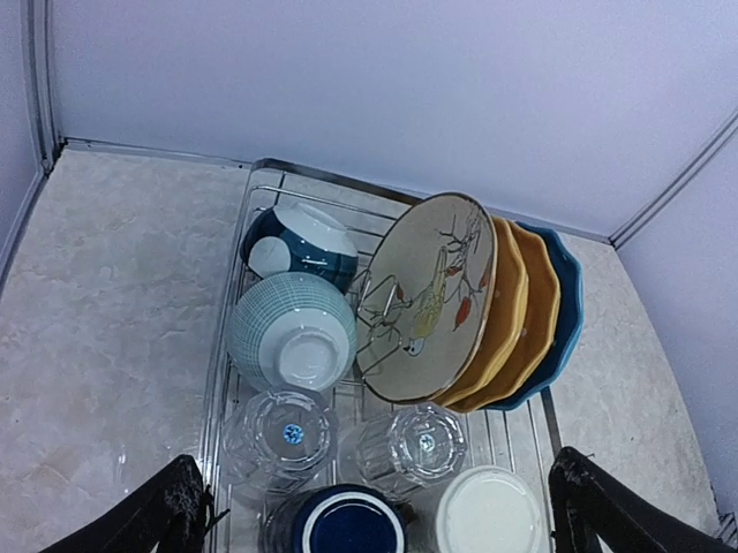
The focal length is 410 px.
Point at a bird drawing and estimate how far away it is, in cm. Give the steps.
Pixel: (431, 298)
Endpoints: (417, 354), (441, 247)
Size in the image = sqrt((441 - 417)^2 + (354 - 247)^2) = 110 px
True size ≈ 10.1 cm
Depth = focal length * true size / size in the image = 410 * 10.1 / 110 = 37.6 cm
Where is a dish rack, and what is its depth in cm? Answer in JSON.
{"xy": [505, 440], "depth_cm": 43.8}
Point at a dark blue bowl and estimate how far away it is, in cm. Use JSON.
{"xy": [570, 322], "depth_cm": 31.7}
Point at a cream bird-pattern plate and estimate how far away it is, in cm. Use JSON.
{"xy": [434, 262], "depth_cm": 37.7}
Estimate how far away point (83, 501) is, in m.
0.24
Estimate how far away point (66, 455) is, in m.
0.25
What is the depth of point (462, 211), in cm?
35.2
